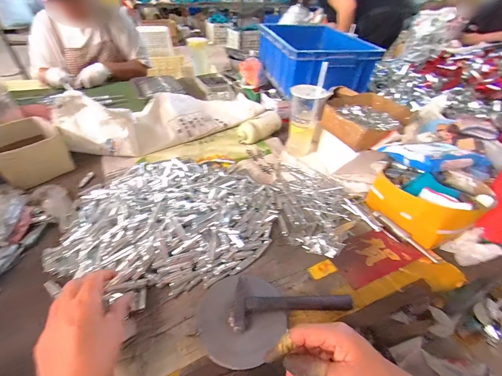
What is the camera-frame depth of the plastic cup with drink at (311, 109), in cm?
64.9
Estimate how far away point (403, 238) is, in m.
0.462
